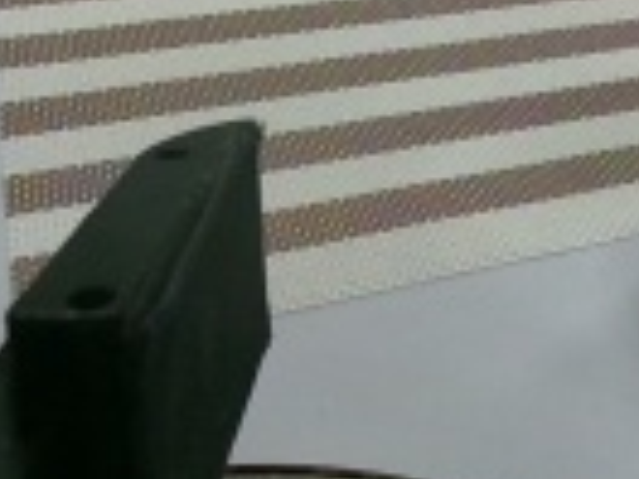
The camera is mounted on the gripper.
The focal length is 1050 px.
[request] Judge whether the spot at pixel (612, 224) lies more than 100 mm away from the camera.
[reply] Yes.
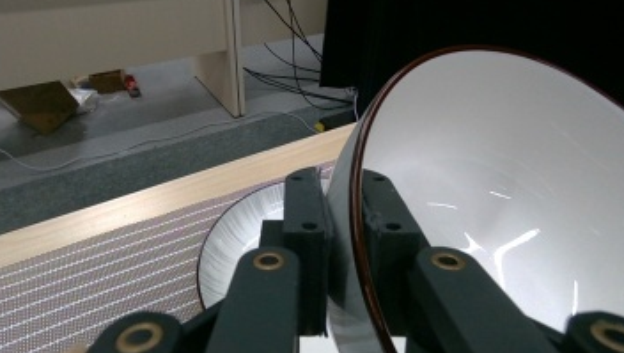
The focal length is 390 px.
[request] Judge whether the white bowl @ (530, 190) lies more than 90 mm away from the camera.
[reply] Yes.
